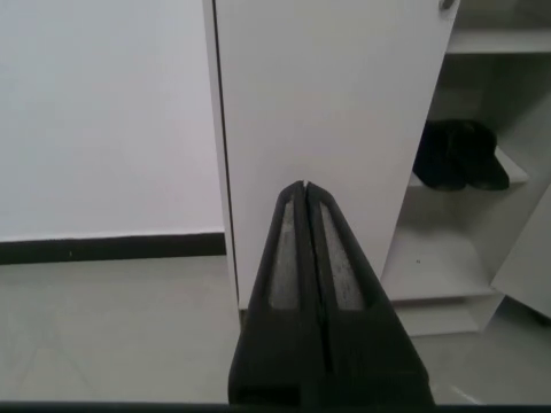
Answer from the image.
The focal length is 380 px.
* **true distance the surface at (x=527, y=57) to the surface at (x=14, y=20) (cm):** 76.3
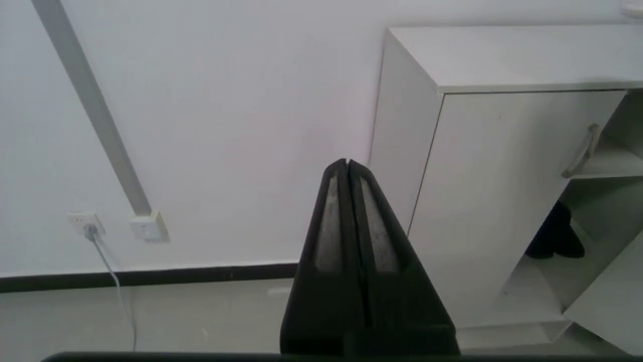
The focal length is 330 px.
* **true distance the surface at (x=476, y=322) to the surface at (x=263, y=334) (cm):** 52.5
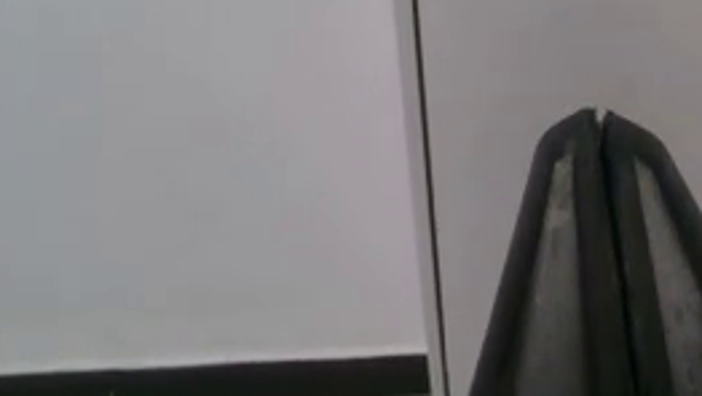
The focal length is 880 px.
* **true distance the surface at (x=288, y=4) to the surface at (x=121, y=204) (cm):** 26.7
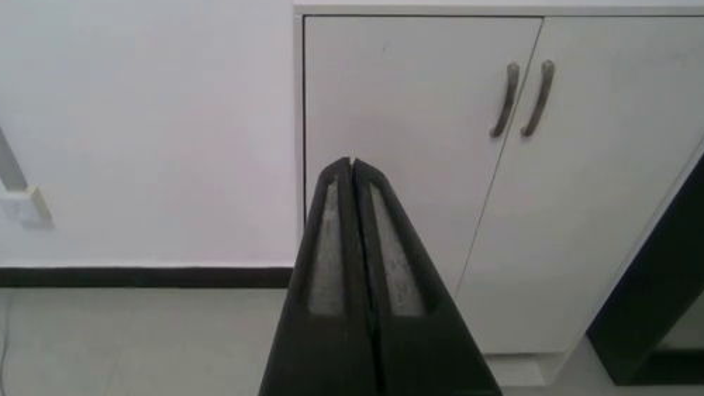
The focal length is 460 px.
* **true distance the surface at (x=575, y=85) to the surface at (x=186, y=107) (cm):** 56.5
